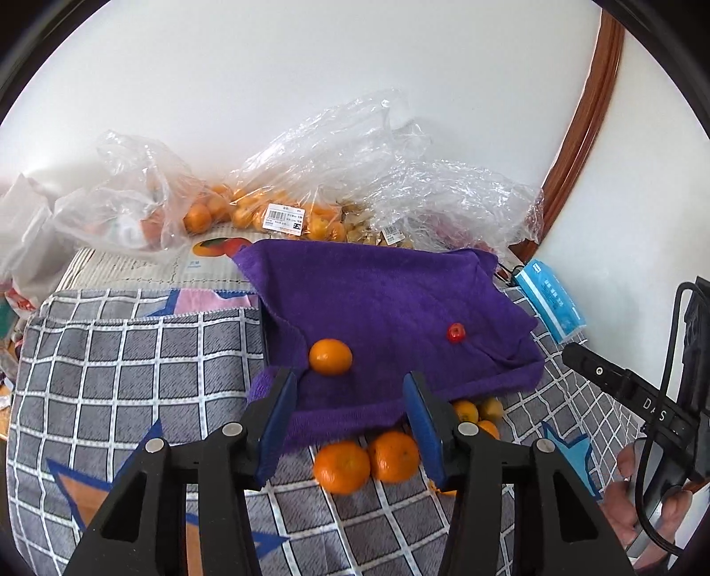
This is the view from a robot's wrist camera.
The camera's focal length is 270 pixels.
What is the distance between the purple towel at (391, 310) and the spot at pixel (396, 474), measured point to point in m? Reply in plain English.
The vector from the purple towel at (391, 310) to the spot at pixel (396, 474) has a length of 0.185m.

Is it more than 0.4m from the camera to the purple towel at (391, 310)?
nope

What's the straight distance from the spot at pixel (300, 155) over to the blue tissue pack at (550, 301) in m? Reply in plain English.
From the spot at pixel (300, 155) to the blue tissue pack at (550, 301) it is 0.464m.

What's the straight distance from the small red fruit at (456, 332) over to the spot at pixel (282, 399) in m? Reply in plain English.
Straight-line distance, the small red fruit at (456, 332) to the spot at pixel (282, 399): 0.251m.

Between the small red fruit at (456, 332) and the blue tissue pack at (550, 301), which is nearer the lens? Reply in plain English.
From the camera's viewpoint, the closer of the blue tissue pack at (550, 301) and the small red fruit at (456, 332) is the small red fruit.

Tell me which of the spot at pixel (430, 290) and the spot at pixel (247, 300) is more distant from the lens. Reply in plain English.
Ranking the spot at pixel (430, 290) and the spot at pixel (247, 300) by depth, the farther comes out as the spot at pixel (430, 290).

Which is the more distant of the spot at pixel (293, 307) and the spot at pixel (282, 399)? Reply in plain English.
Of the spot at pixel (293, 307) and the spot at pixel (282, 399), the camera is farther from the spot at pixel (293, 307).

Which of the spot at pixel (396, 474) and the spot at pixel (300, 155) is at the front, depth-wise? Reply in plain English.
Of the spot at pixel (396, 474) and the spot at pixel (300, 155), the one in front from the camera's view is the spot at pixel (396, 474).

